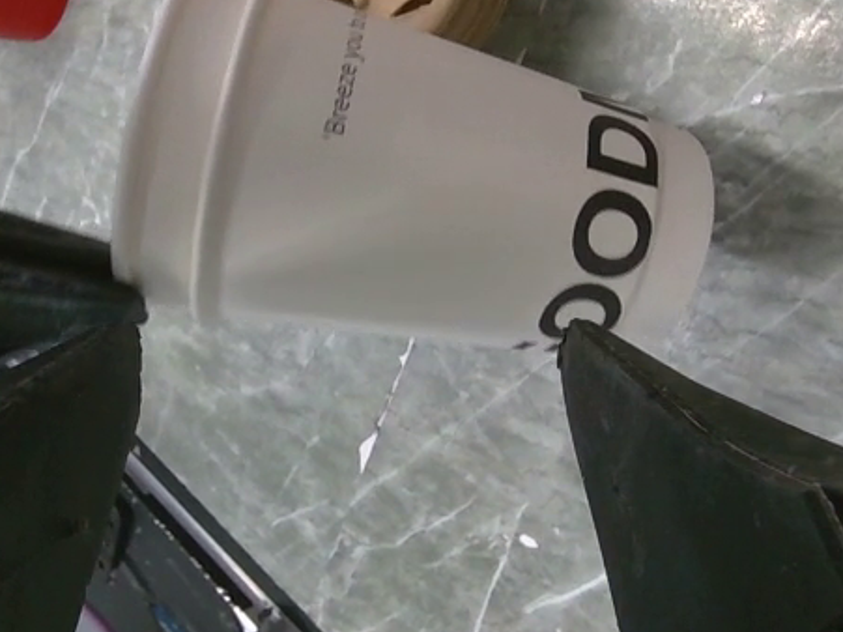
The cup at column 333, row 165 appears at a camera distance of 14.8 centimetres.
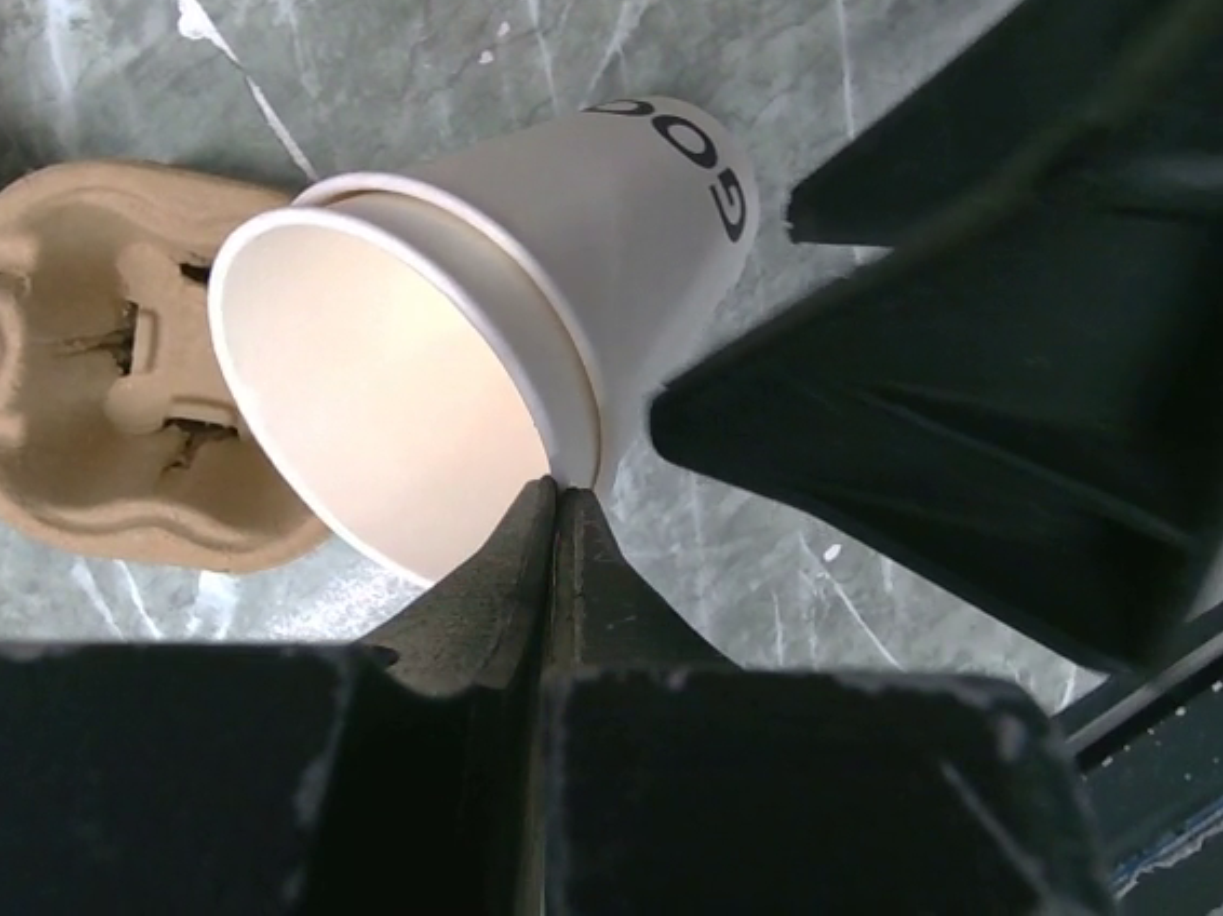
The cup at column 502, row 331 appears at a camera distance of 13.5 centimetres.
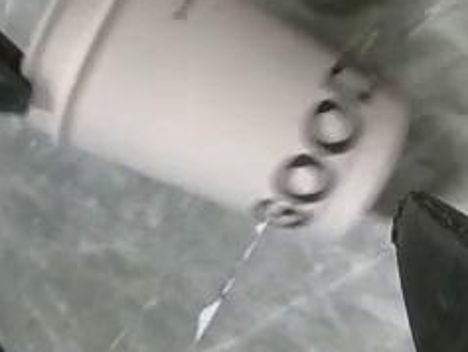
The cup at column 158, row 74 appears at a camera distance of 26.0 centimetres.
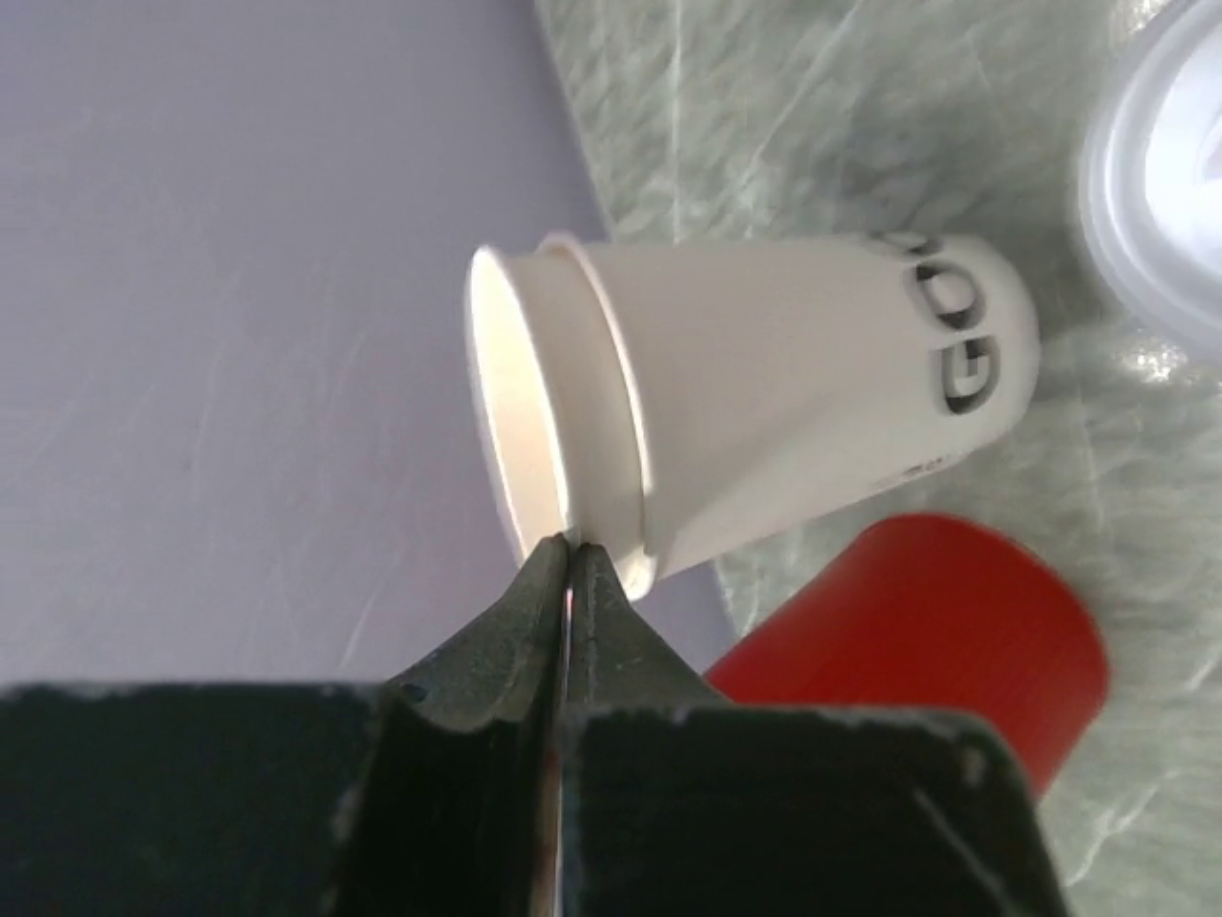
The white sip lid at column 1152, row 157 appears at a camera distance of 17.7 centimetres.
